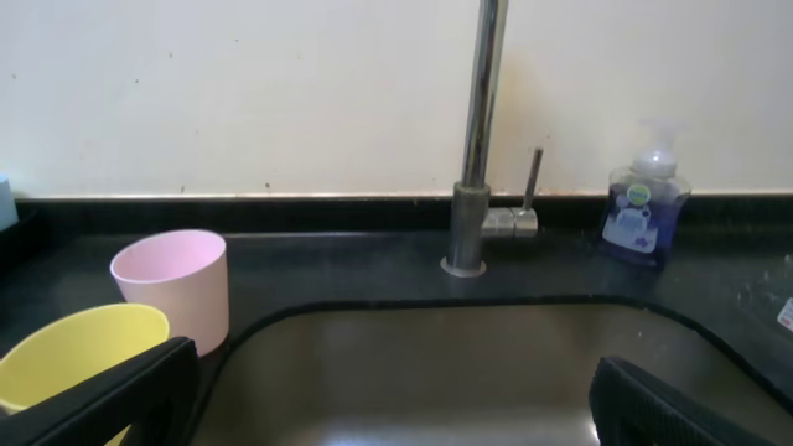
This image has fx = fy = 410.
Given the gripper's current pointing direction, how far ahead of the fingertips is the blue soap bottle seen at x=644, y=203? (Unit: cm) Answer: 30.7 cm or so.
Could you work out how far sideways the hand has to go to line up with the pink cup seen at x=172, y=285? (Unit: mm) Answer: Roughly 155 mm left.
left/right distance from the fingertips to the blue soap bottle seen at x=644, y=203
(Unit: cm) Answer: Maybe 23.5 cm right.
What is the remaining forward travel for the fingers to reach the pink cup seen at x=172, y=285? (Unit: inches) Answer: 4.8 in along the approach axis.
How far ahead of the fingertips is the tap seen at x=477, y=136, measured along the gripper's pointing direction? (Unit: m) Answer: That'd be 0.290 m.
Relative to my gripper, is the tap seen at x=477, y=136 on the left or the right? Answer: Easy: right.
